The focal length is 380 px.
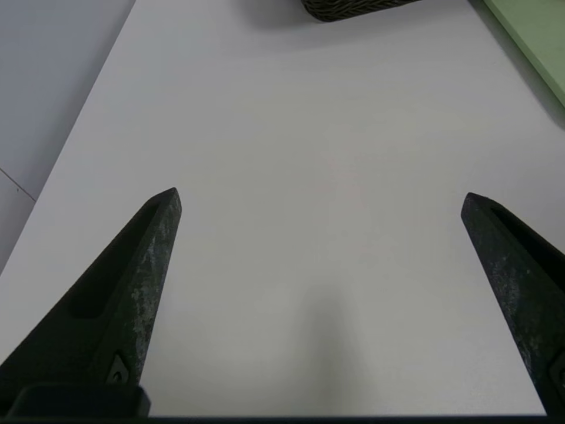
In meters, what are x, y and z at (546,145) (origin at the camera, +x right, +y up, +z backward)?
(0.189, 0.047, -0.264)

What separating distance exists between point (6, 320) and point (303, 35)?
0.370 m

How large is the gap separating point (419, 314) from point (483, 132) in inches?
6.25

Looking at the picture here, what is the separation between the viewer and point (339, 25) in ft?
1.351

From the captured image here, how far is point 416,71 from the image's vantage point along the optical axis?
340 mm

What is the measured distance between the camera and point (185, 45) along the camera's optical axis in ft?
1.440

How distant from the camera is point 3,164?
307mm

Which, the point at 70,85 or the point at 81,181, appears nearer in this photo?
the point at 81,181

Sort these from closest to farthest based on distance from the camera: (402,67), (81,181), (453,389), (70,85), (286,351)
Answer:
(453,389) < (286,351) < (81,181) < (402,67) < (70,85)

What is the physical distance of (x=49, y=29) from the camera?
37.9cm

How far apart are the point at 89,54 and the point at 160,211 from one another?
423 millimetres

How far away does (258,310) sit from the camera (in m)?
0.223

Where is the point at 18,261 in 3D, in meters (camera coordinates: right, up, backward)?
(-0.192, -0.036, -0.279)

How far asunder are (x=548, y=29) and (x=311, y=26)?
0.754 feet

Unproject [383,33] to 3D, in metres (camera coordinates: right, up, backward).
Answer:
(0.105, 0.185, -0.390)

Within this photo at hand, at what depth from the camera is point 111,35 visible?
1.607 ft

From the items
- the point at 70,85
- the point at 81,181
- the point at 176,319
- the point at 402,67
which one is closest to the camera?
the point at 176,319

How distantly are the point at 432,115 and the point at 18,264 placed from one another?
334 millimetres

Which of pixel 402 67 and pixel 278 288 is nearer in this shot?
pixel 278 288

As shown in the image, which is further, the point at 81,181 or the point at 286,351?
the point at 81,181

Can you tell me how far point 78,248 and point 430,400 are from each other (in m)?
0.247

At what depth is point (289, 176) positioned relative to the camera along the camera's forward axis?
286 millimetres

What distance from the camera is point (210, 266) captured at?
24.8cm
